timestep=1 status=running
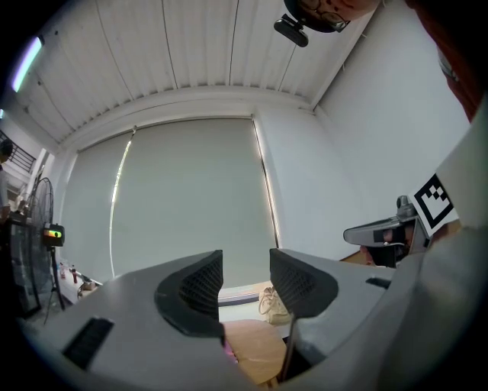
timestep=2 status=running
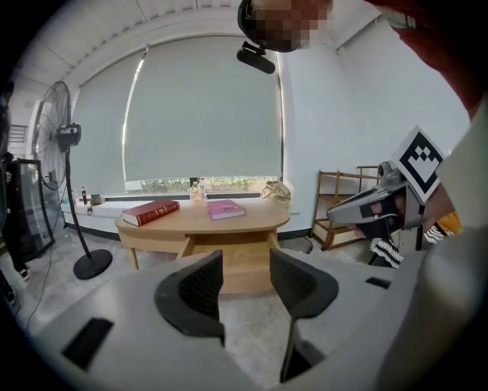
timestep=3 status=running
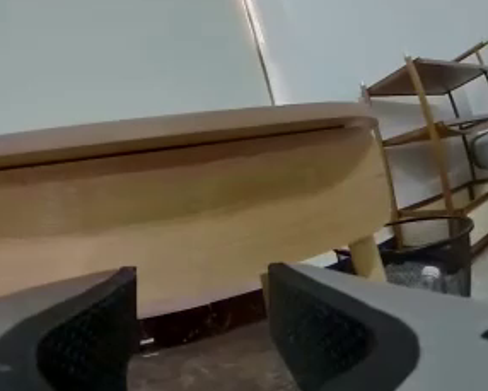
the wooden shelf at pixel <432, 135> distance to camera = 758 millimeters
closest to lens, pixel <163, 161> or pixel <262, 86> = pixel <163, 161>
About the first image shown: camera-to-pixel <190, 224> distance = 973 millimeters
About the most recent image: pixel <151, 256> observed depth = 197 millimeters
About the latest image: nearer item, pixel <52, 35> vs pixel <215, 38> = pixel <52, 35>
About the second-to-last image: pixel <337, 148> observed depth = 1004 millimeters
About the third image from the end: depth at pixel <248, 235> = 1018 millimeters
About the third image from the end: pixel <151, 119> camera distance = 1191 millimeters
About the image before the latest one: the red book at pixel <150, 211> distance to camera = 465 millimeters
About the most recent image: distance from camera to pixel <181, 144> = 198 millimeters
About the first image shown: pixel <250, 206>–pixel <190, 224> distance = 585 millimeters
